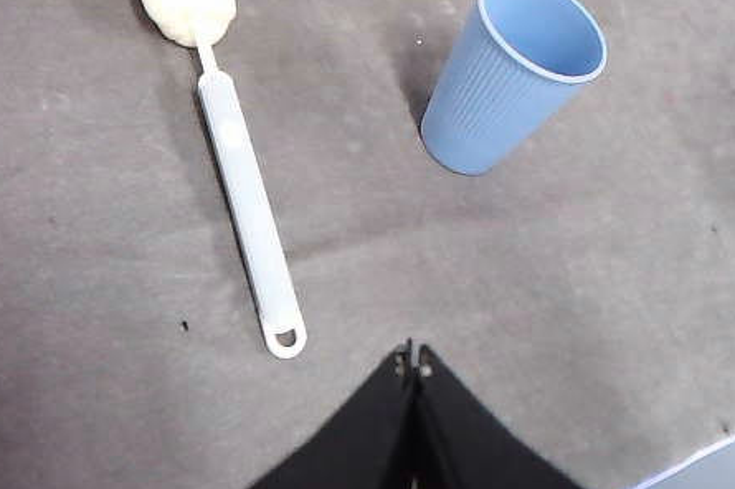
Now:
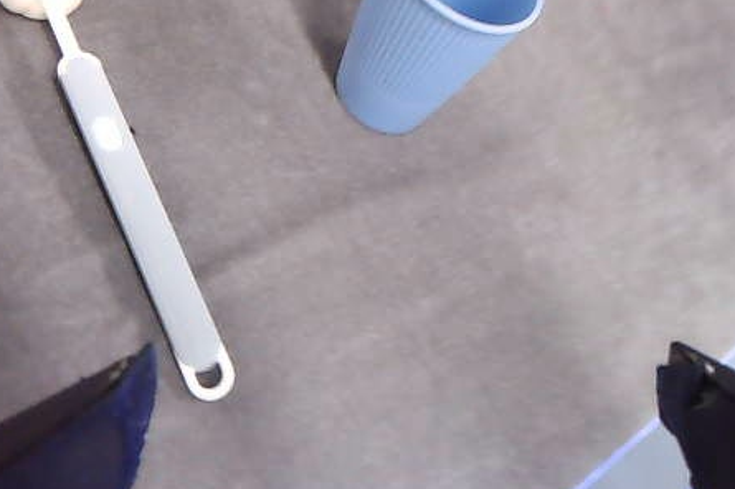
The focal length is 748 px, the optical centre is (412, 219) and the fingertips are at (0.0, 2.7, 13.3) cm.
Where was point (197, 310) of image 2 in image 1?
[283, 282]
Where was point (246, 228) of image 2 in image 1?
[331, 229]
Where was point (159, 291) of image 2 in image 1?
[254, 264]
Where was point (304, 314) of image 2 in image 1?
[370, 306]
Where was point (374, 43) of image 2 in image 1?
[456, 87]
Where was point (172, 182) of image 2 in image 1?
[275, 184]
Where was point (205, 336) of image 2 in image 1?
[287, 306]
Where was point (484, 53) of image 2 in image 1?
[552, 102]
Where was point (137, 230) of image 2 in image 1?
[243, 214]
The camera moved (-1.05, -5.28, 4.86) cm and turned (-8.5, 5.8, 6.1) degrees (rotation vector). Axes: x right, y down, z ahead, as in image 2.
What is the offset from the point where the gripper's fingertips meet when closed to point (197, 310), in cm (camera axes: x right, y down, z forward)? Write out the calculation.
Same point in image 1: (283, 282)
Lens distortion: small
Corrected for the turn = (283, 282) rotated by (8.5, -5.8, -6.1) degrees = (206, 189)
Shift in y = 189 - 310 = -121 px
Pixels from centre = 189 - 219 = -30 px
Depth = (focal length × move down - pixels from centre × move ahead) / shift = (748 × (-5.28) - (-30) × 4.86) / (-121) = (-3949.44 - (-145.8)) / (-121) = -3803.64 / (-121) = 31.4 cm
Right of the camera = (x - centre x) × depth / focal length = (197 - 412) × 31.4 / 748 = -9.0 cm
Down from the camera = (y - centre y) × depth / focal length = (310 - 219) × 31.4 / 748 = 3.8 cm
From the fingertips = (right, down, depth) - fingertips = (-9.0, 3.8, 31.4) - (0.0, 2.7, 13.3) = (-9.0, 1.1, 18.1) cm
Is that point where the fingertips would close? no
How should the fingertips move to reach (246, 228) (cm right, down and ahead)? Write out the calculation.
Same point in image 1: (331, 229)
Lens distortion: small
Corrected for the turn = (331, 229) rotated by (8.5, -5.8, -6.1) degrees = (248, 130)
Shift in y = 130 - 228 = -98 px
Pixels from centre = 130 - 219 = -89 px
Depth = (focal length × move down - pixels from centre × move ahead) / shift = (748 × (-5.28) - (-89) × 4.86) / (-98) = (-3949.44 - (-432.54)) / (-98) = -3516.9 / (-98) = 35.9 cm
Right of the camera = (x - centre x) × depth / focal length = (246 - 412) × 35.9 / 748 = -8.0 cm
Down from the camera = (y - centre y) × depth / focal length = (228 - 219) × 35.9 / 748 = 0.4 cm
From the fingertips = (right, down, depth) - fingertips = (-8.0, 0.4, 35.9) - (0.0, 2.7, 13.3) = (-8.0, -2.3, 22.6) cm
Is that point where the fingertips would close? no
